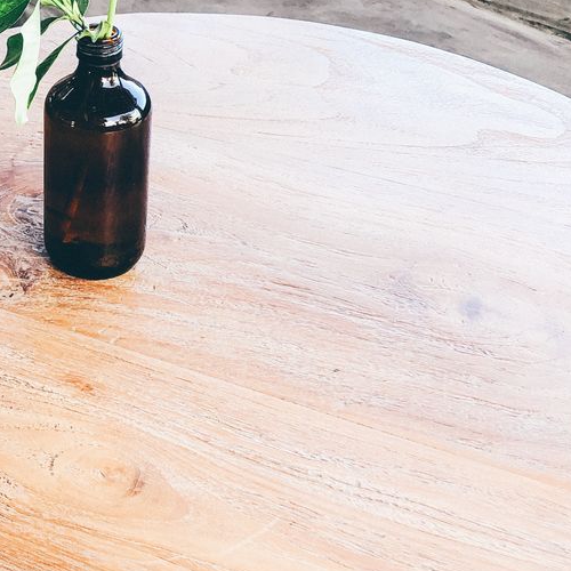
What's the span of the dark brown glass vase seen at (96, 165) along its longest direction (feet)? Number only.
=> 0.6
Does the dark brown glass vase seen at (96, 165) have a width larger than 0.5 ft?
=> No
